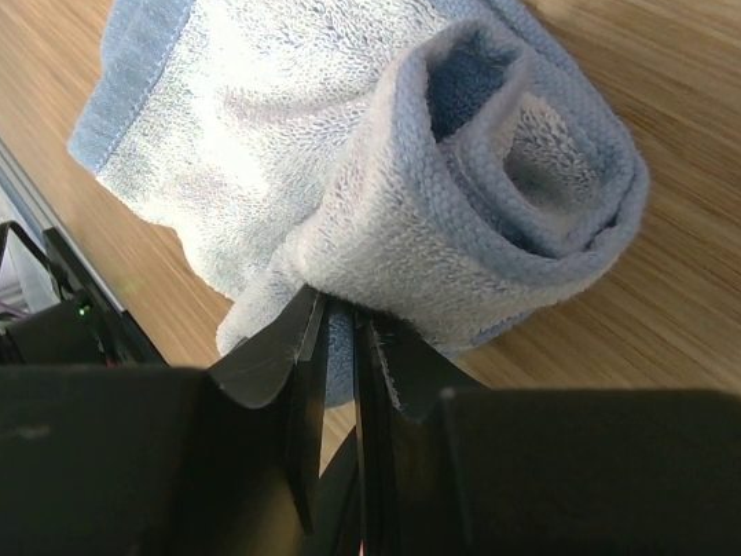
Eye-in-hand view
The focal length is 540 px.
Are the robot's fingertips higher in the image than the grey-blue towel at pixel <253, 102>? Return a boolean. false
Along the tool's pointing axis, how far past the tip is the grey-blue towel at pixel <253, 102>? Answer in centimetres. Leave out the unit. 5.5
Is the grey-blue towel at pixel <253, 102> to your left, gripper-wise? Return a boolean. true
